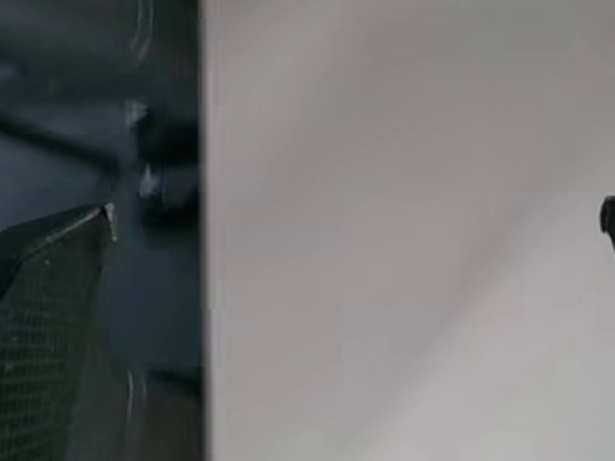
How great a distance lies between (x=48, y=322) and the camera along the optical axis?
8.3 centimetres

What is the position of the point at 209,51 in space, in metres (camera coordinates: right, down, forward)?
(-0.034, -0.062, 0.243)

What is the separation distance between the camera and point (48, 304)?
8.3 centimetres

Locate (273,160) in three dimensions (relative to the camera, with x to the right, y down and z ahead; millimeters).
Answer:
(-11, -23, 231)

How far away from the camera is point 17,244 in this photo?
83mm

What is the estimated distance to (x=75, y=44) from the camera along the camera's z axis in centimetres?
46.2

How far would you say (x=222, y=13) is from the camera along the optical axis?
24.6 centimetres

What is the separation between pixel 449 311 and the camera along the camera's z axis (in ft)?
0.66

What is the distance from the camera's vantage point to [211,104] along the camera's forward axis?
23.9 centimetres

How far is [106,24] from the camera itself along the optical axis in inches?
18.59

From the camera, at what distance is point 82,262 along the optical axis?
0.10 m

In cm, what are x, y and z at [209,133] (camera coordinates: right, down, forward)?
(-3.2, -3.2, 23.7)
